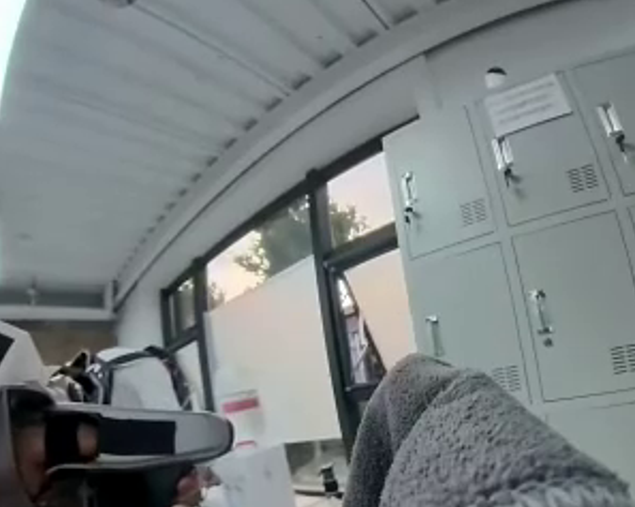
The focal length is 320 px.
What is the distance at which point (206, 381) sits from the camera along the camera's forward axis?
3002mm

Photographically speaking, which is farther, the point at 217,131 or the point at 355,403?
the point at 217,131

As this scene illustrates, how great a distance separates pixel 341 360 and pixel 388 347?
0.30 metres

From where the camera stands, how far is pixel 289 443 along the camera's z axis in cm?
216.0

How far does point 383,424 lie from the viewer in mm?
106

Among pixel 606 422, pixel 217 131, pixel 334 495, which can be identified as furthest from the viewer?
pixel 217 131

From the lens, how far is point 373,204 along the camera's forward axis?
206.3 cm

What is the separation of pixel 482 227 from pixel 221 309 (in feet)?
8.81

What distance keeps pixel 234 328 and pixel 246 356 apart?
0.31 m

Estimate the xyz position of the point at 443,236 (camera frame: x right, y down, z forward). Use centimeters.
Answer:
(33.2, -5.8, 85.2)

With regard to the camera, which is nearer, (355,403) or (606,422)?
(606,422)

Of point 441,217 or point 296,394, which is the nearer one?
point 441,217

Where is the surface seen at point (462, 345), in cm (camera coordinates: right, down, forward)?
(35.8, 22.0, 73.1)

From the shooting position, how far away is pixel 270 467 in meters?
1.52

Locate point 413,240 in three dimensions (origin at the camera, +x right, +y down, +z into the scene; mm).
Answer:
(267, -44, 917)

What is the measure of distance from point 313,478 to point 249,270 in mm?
1725

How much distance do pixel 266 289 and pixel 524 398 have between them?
86.88 inches

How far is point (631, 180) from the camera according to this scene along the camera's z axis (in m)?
0.54

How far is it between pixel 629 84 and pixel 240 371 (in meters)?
2.00

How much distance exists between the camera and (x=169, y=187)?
290.6cm

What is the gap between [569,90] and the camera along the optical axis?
702mm

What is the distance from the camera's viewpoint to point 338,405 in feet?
5.86

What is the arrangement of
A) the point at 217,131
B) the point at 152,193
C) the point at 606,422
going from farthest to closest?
the point at 152,193 > the point at 217,131 > the point at 606,422
